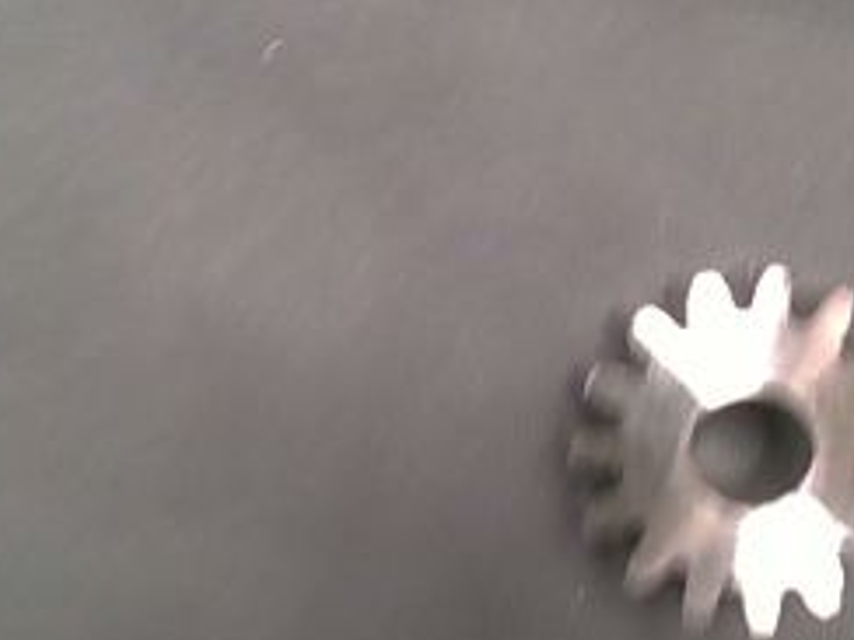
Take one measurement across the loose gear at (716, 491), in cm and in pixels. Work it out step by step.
Physical size ≈ 4.1 cm
Edges: (636, 592), (848, 327)
Size in the image = √((848 - 636)² + (592 - 327)²) = 339 px
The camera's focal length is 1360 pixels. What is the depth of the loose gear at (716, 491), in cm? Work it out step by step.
Distance = focal length · physical size / size in the image = 1360 · 4.1 / 339 = 16.4 cm
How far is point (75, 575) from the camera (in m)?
0.186
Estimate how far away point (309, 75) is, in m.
0.177
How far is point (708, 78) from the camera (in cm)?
17.7
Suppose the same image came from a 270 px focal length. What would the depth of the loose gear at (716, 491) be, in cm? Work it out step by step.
Distance = focal length · physical size / size in the image = 270 · 4.1 / 339 = 3.3 cm
